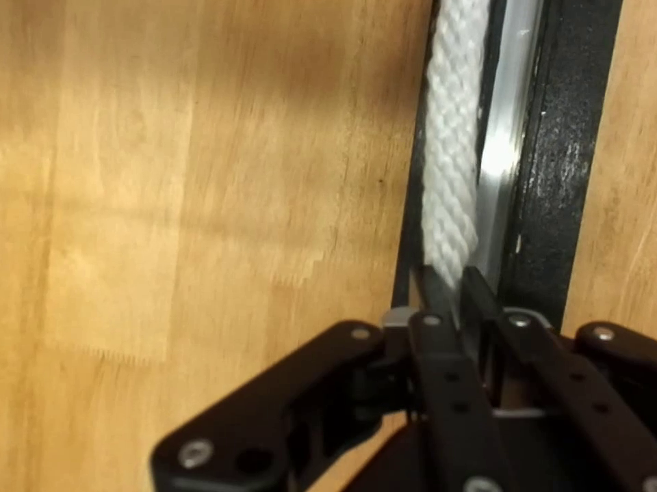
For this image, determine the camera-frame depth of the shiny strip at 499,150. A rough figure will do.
19 cm
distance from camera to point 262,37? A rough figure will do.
26 cm
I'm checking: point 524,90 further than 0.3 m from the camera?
No
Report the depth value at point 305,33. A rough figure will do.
25 cm
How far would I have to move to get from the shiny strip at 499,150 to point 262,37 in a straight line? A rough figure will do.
14 cm
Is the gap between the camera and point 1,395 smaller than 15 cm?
No
